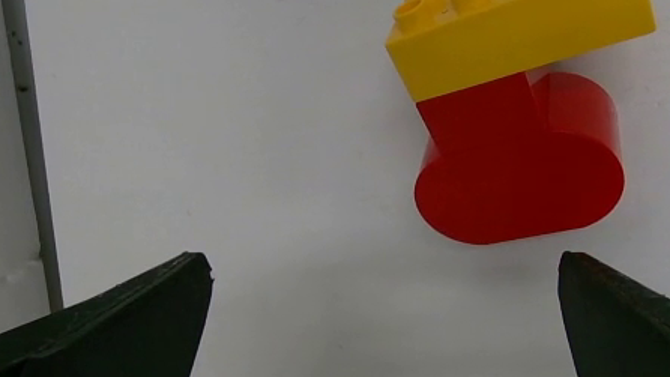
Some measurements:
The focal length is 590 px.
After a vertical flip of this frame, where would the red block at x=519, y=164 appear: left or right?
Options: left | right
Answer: right
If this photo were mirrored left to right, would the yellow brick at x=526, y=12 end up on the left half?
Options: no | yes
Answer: yes
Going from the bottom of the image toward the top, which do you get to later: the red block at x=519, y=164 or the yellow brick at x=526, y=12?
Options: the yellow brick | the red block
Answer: the yellow brick
